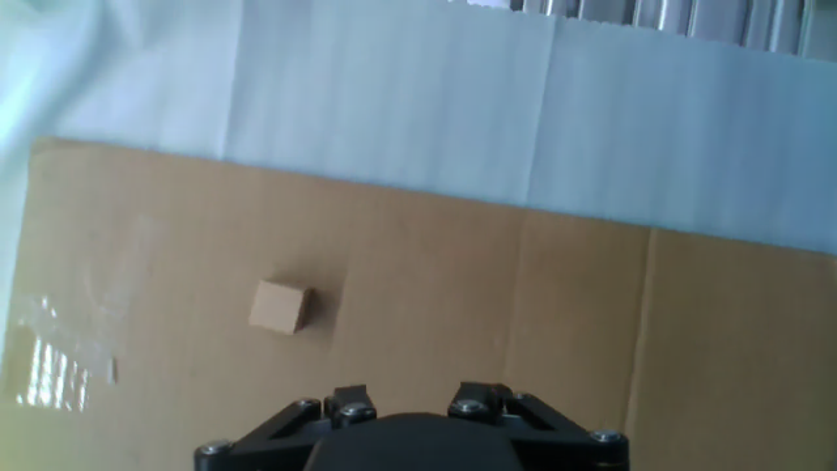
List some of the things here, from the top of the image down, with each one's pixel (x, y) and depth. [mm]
white cloth sheet: [627, 124], 414 mm
small brown cube: [279, 308], 380 mm

